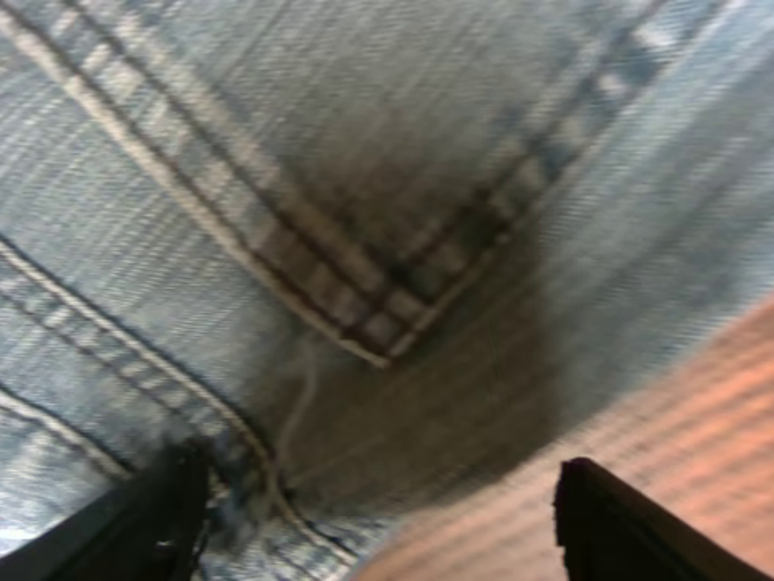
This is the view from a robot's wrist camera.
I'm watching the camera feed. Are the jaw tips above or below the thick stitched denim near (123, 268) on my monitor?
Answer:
The jaw tips appear below the thick stitched denim near (123, 268) in the photo.
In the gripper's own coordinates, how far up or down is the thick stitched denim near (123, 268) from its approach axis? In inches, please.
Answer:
Shift 1.3 inches up.
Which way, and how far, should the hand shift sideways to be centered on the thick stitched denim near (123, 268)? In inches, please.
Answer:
Just about 1.9 inches to the left.
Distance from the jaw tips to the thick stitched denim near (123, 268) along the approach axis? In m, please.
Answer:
Looks like 0.019 metres.
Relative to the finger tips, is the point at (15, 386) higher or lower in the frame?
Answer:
The point at (15, 386) is higher in the frame.
